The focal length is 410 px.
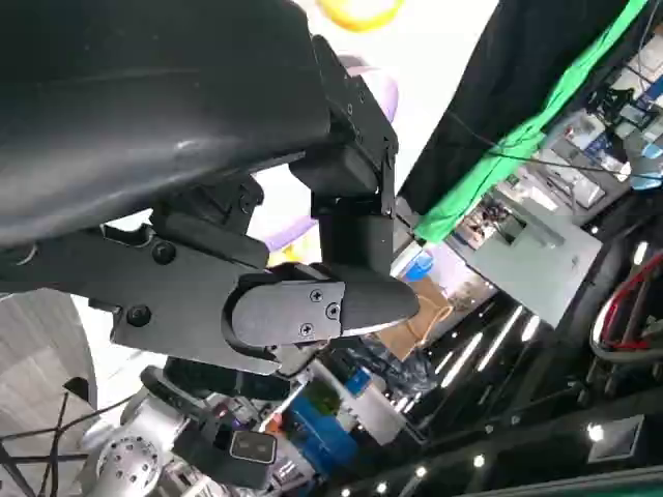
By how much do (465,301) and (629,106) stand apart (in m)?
3.526

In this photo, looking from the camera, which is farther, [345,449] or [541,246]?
[345,449]

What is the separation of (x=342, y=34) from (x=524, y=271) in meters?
1.157

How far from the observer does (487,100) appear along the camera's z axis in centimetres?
80.9

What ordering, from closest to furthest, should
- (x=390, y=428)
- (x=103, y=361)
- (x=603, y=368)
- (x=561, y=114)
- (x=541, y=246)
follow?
(x=103, y=361), (x=561, y=114), (x=541, y=246), (x=603, y=368), (x=390, y=428)

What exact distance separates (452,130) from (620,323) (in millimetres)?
2910

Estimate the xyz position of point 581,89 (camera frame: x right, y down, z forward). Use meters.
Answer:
(0.573, -0.378, 0.945)

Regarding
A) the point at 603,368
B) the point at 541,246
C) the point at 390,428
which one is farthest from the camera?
the point at 390,428

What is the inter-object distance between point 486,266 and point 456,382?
2.881m

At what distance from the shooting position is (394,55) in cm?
36.6

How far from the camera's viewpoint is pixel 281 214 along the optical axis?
0.414 metres

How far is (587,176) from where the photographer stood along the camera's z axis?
417.4 cm

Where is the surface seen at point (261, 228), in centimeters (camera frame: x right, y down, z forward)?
(-7.3, -2.1, 39.8)

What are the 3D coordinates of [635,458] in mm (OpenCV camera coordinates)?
(1428, 1001, 1931)

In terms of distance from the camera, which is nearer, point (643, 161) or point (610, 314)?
point (643, 161)

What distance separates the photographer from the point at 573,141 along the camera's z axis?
443.5cm

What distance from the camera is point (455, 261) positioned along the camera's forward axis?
178.22 inches

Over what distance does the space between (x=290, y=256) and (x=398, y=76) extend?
228mm

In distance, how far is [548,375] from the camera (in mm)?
3004

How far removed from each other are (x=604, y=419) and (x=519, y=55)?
7.500 feet

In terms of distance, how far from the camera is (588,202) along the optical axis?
4170 mm

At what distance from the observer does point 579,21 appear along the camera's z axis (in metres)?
0.646
